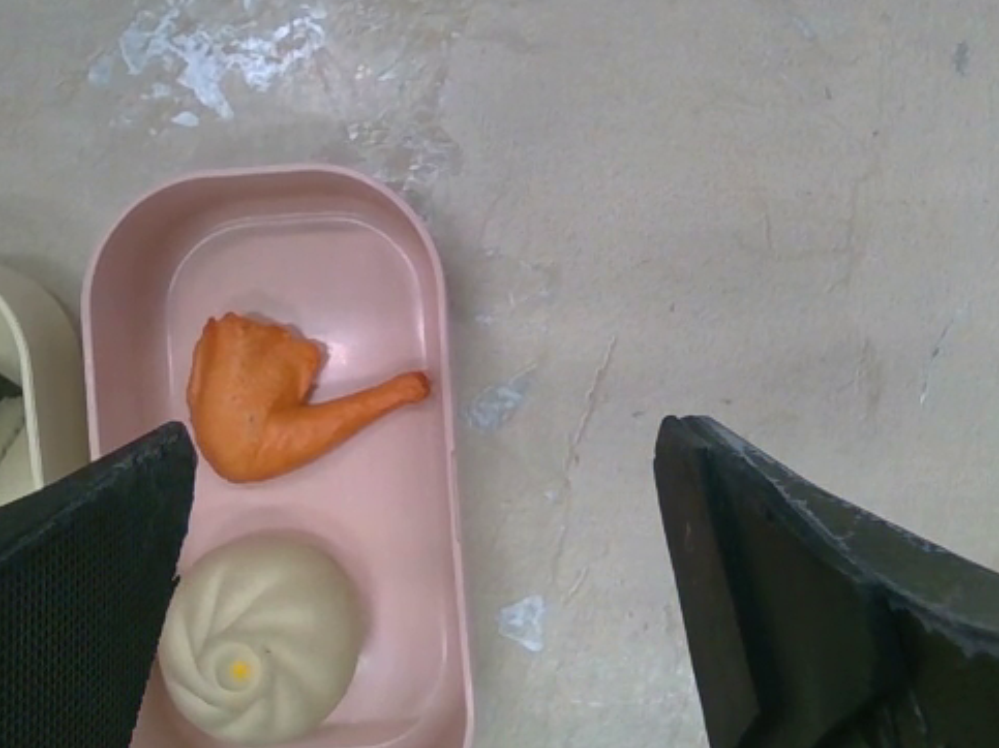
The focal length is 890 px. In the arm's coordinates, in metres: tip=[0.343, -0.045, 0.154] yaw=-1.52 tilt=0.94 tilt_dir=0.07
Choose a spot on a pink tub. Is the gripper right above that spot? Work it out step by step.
Pink tub: pixel (288, 244)
Where the gripper would land: (465, 400)
Error right in the image ~ -0.057 m
Error up in the image ~ 0.049 m
Image right, in the arm's axes = (cos(yaw), sin(yaw)) = (cos(-1.52), sin(-1.52)) = (0.051, -0.999)
Image up, in the arm's axes = (-sin(yaw), cos(yaw)) = (0.999, 0.051)
Move = error right * image right + error up * image up = -0.057 * (0.051, -0.999) + 0.049 * (0.999, 0.051) = (0.046, 0.059) m
New position = tip + move = (0.343, -0.045) + (0.046, 0.059) = (0.389, 0.014) m
Distance to move = sqrt(0.046**2 + 0.059**2) = 0.075 m
Lined up (within 0.02 m)? 0.075 >= 0.02, so no
